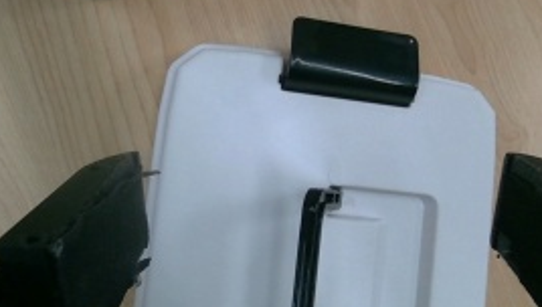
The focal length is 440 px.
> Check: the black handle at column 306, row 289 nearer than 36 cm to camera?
yes
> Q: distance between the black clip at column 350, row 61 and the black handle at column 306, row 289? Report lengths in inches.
4.2
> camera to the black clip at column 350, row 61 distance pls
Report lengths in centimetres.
21.1
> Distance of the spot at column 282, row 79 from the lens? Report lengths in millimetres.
214
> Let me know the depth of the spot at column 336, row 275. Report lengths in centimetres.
21.7
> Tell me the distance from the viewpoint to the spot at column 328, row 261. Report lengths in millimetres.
217
